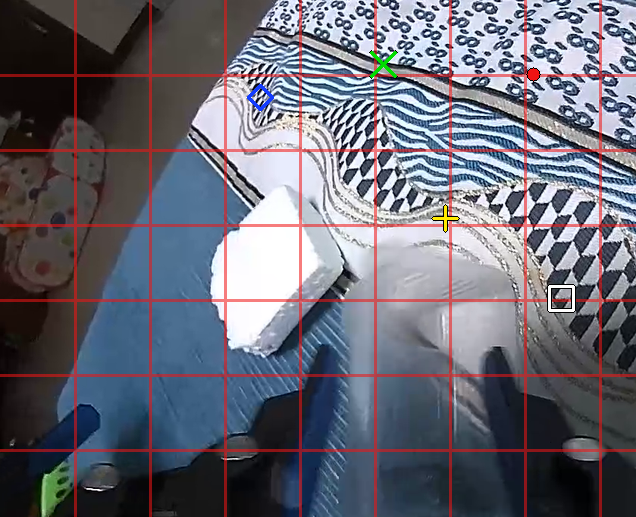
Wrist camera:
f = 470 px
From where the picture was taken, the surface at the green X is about 25.2 centimeters away.
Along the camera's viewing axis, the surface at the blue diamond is 33.8 centimeters out.
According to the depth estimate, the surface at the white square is 14.0 centimeters from the camera.
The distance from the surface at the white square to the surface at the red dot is 10.0 centimeters.
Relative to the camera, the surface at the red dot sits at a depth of 17.3 centimeters.
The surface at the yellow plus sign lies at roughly 18.3 centimeters from the camera.
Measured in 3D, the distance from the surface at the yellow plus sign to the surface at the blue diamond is 21.1 centimeters.
